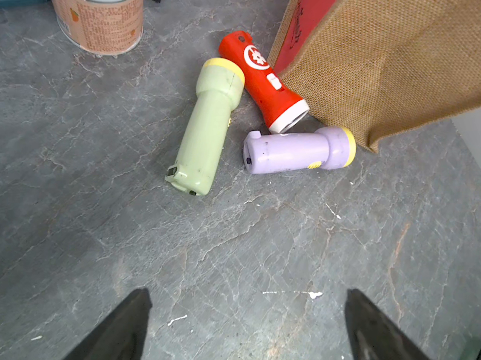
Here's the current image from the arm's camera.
Input: hmm, the lilac flashlight at 297,150... left of my hand or right?
A. right
B. left
Output: A
Input: What side-to-side motion aligns the claw with the green flashlight at 207,130?
A. left by 3.5 cm
B. right by 3.5 cm
Output: A
Input: Compute the distance along the gripper's forward axis from the finger tips to the lilac flashlight at 297,150.
A. 6.7 cm
B. 10.6 cm
C. 16.8 cm
D. 4.2 cm
Output: C
Input: Is the red flashlight at 263,81 leftward or rightward of the gripper?
A. left
B. right
Output: B
Input: how far is the green flashlight at 207,130 in front of gripper along the direction its pointing
A. 14.7 cm
B. 10.3 cm
C. 7.2 cm
Output: A
Input: Along the gripper's pointing direction, would the red flashlight at 263,81 lie beyond a 10 cm advance?
A. No
B. Yes
Output: B
